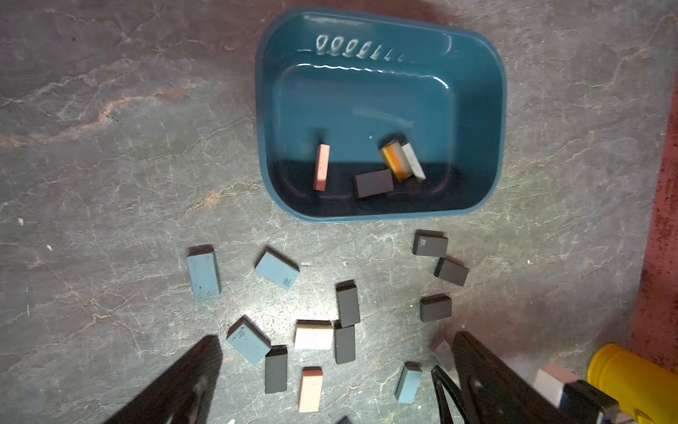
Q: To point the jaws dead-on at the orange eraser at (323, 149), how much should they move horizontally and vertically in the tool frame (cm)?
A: left: 1.3 centimetres, up: 3.1 centimetres
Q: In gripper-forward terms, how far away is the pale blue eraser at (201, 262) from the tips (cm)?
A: 13.2 centimetres
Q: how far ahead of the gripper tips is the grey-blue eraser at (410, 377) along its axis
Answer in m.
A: 0.130 metres
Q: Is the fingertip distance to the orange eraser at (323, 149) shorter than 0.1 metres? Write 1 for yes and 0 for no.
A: 0
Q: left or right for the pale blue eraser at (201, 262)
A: left
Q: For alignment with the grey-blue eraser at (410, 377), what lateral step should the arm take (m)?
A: right: 0.101 metres
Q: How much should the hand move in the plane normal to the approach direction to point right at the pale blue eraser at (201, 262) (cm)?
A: left: 13.7 centimetres, down: 6.6 centimetres
